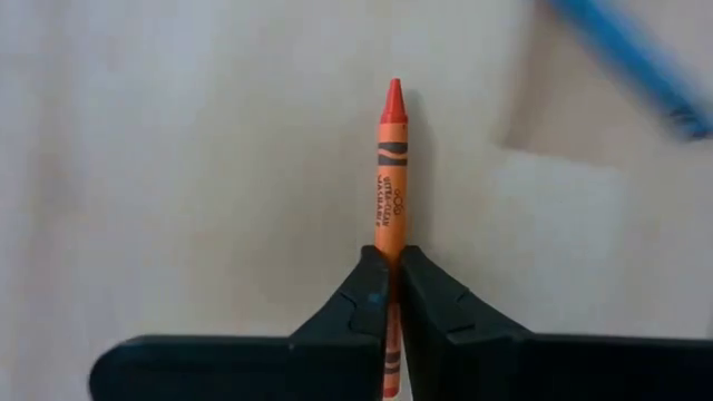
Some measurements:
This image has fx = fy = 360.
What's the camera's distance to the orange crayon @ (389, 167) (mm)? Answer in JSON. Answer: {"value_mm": 97}
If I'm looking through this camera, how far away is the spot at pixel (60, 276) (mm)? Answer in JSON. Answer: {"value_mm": 100}
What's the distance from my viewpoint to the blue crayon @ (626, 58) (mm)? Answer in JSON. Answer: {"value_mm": 107}
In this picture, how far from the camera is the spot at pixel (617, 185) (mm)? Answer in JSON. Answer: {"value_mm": 112}
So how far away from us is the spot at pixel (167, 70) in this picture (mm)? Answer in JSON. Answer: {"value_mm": 97}
